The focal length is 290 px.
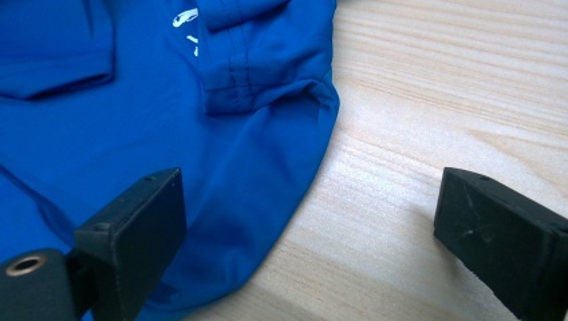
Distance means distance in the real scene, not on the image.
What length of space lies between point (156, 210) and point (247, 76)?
0.06 meters

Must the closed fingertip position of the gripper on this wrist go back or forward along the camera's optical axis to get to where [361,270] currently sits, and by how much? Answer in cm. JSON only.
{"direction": "back", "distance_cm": 1.8}

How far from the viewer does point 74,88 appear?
138mm

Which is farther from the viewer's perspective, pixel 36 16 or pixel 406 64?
pixel 36 16

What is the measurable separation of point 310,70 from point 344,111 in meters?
0.03

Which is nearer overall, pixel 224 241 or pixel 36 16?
pixel 224 241

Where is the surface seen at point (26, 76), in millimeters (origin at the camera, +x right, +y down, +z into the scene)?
(-127, -41, 143)

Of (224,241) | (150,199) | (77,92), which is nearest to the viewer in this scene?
(150,199)

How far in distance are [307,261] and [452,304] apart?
4.5 cm

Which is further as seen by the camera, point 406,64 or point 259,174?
point 406,64

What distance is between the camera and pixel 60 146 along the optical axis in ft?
0.38

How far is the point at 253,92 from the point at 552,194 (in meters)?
0.11

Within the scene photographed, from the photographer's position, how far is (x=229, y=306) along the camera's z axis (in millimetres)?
91

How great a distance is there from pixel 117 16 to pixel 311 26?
0.388ft

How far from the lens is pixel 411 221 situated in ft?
0.33

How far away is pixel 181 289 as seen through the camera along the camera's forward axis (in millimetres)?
82

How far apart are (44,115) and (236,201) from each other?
10.2 cm

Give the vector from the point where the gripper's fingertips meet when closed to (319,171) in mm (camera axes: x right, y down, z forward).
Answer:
(4, -2, -7)

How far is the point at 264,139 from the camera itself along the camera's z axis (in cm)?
10.4

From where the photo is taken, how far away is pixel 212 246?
0.09 metres

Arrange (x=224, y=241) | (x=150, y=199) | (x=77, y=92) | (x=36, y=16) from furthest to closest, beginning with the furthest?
(x=36, y=16)
(x=77, y=92)
(x=224, y=241)
(x=150, y=199)

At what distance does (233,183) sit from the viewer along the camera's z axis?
0.315 feet

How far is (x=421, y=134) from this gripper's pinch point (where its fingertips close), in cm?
5.0

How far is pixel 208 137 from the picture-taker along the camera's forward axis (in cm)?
10.8

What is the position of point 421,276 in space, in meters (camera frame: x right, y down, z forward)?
(0.044, 0.037, 0.092)

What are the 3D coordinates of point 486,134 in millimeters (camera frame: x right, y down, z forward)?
(81, -10, 116)

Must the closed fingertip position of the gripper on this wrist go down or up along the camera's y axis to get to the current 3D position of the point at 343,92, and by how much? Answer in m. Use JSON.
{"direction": "up", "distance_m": 0.037}
